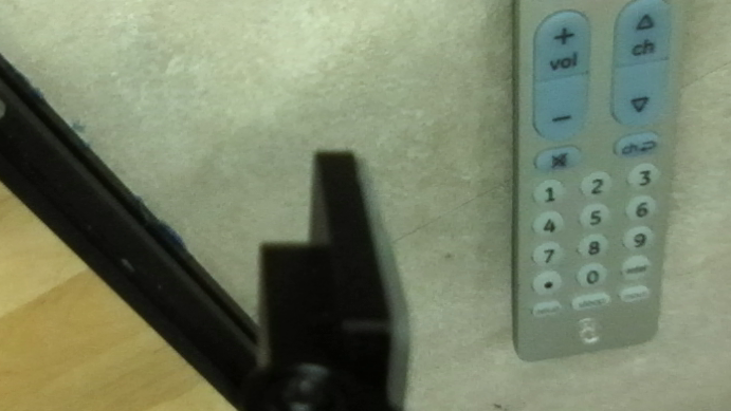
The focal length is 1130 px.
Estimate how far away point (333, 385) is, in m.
0.11
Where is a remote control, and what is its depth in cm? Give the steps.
Location: (600, 150)
Opposite edges: (514, 142), (673, 142)
Size in pixels = 673 - 514 = 159 px
Actual size ≈ 4.9 cm
Depth = focal length · actual size / size in pixels = 1130 · 4.9 / 159 = 34.8 cm
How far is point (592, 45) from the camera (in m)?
0.32
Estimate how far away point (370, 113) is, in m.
0.35
